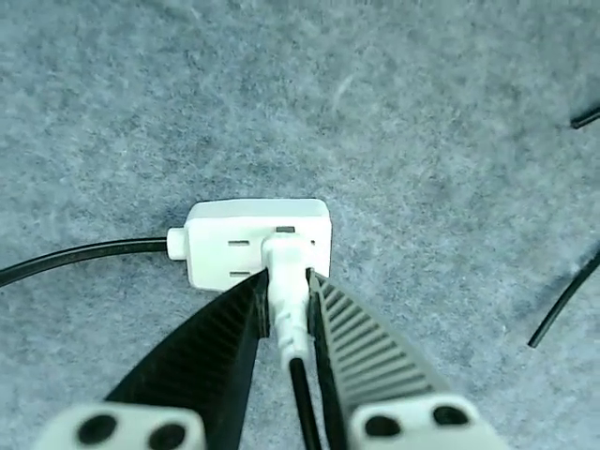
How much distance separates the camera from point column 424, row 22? Roughly 0.135 m.
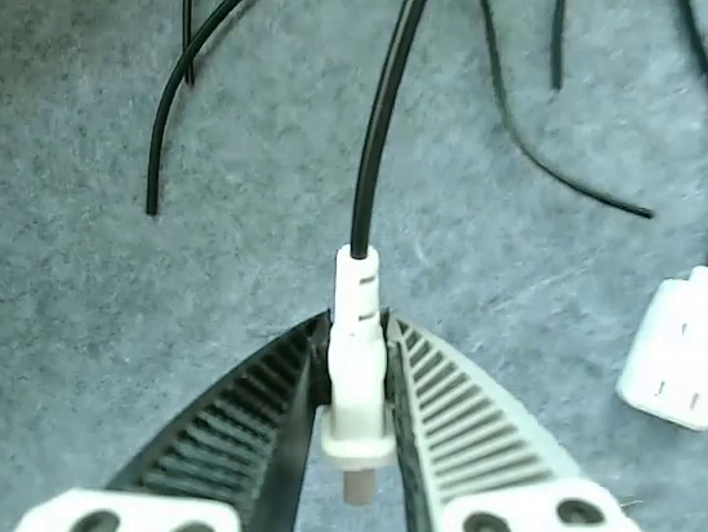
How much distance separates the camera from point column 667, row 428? Roughly 0.226 m.
